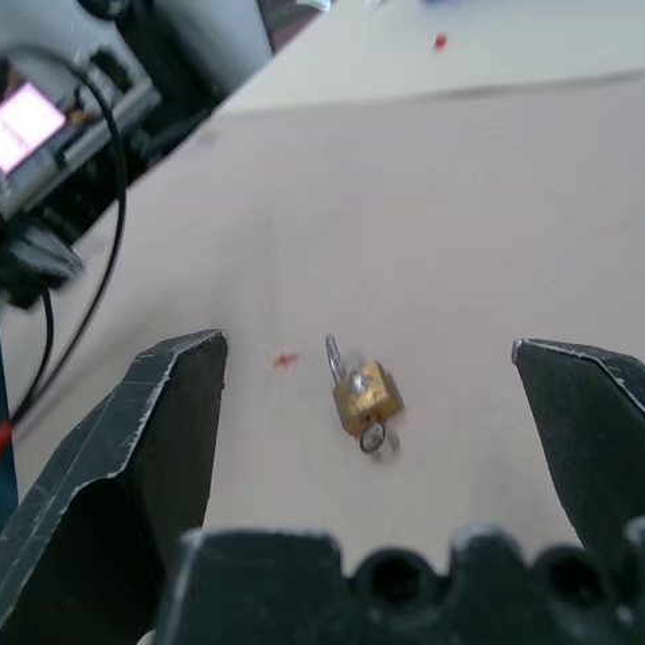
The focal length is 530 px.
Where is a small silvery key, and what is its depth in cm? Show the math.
Pixel: (372, 437)
Edges: (362, 449), (384, 426)
Size in pixels = √((384 − 362)² + (449 − 426)²) = 32 px
True size ≈ 1.2 cm
Depth = focal length × true size ÷ size in pixels = 530 × 1.2 ÷ 32 = 19.9 cm
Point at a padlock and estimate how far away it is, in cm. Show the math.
Pixel: (363, 389)
Edges: (335, 398), (394, 381)
Size in pixels = √((394 − 335)² + (398 − 381)²) = 61 px
True size ≈ 2.5 cm
Depth = focal length × true size ÷ size in pixels = 530 × 2.5 ÷ 61 = 21.7 cm
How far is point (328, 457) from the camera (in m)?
0.20
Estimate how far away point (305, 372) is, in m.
0.24
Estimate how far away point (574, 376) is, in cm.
8.2
